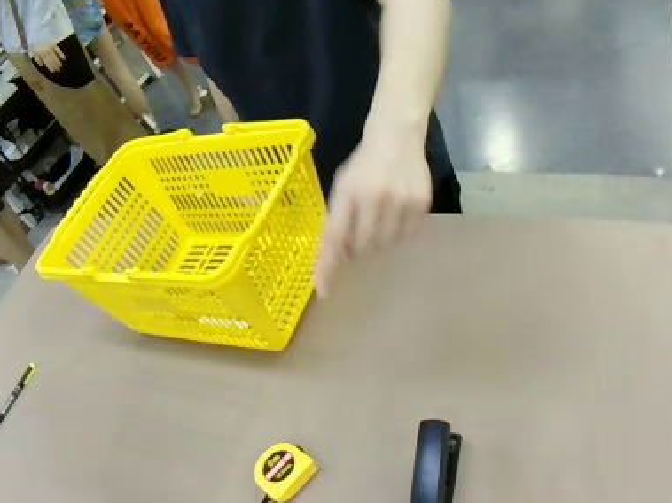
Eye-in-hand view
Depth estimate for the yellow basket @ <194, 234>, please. It's roughly 99.9 cm from the lens.
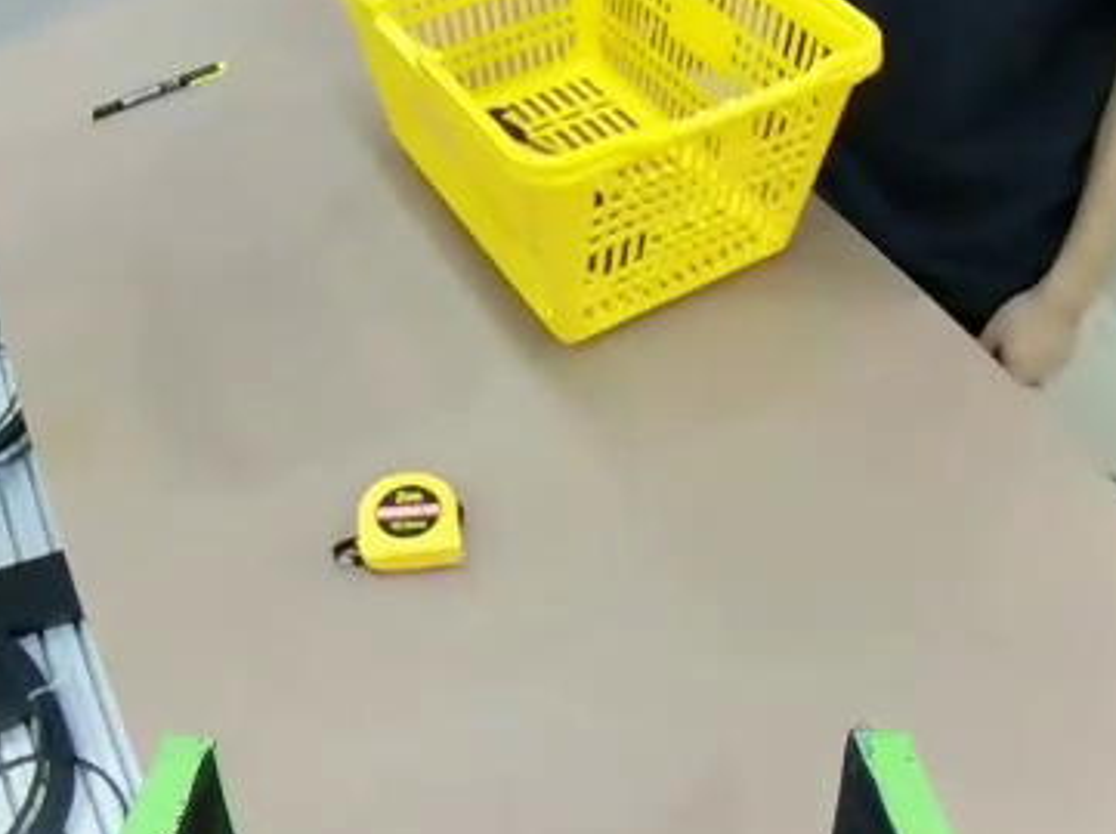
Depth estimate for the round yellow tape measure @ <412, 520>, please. It's roughly 64.3 cm from the lens.
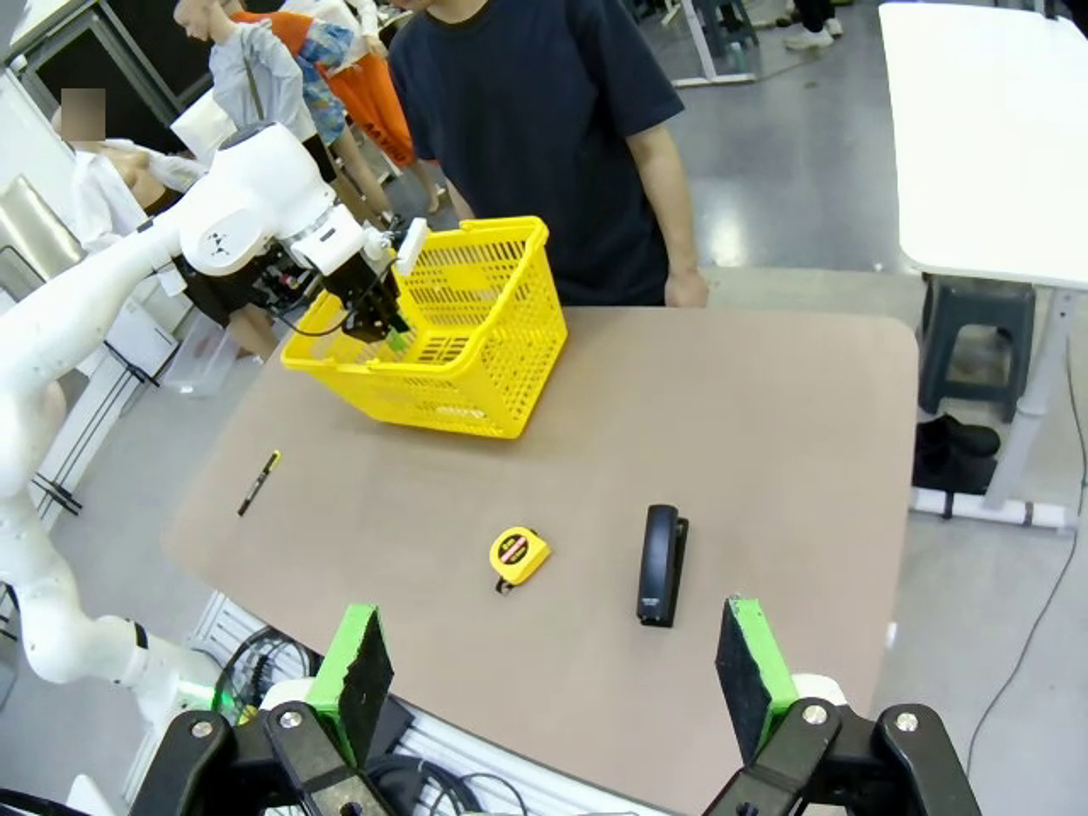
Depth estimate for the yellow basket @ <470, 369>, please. It's roughly 64.8 cm from the lens.
